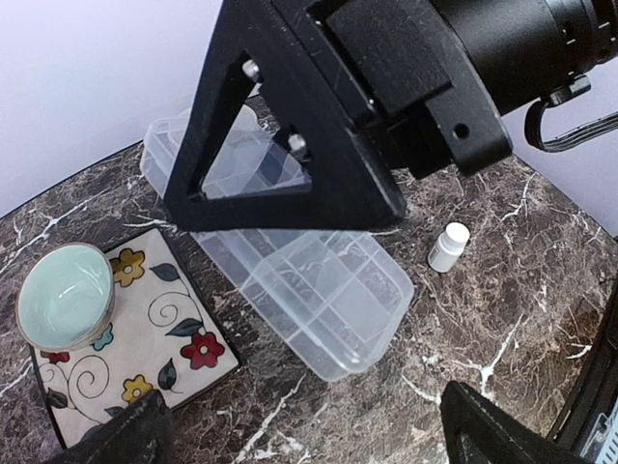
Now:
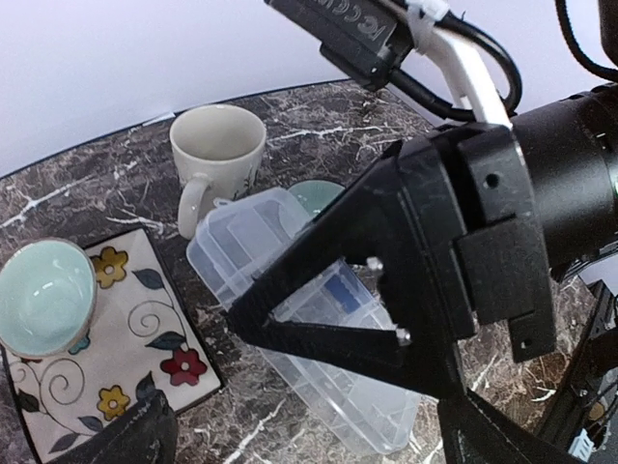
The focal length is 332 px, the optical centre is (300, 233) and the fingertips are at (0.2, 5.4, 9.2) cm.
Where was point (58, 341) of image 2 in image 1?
[80, 334]
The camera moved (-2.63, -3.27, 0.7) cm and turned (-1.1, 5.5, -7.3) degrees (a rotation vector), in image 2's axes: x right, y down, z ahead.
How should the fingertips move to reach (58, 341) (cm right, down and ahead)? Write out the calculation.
Same point in image 1: (80, 334)
Lens distortion: too large to triangulate
Estimated depth: about 22.3 cm
Right of the camera: about -20.9 cm
Down from the camera: about 9.4 cm
From the fingertips = (right, down, depth) - fingertips = (-20.9, 9.4, 22.3) - (0.2, 5.4, 9.2) = (-21.1, 4.0, 13.1) cm
Would the fingertips close on that exact spot? no
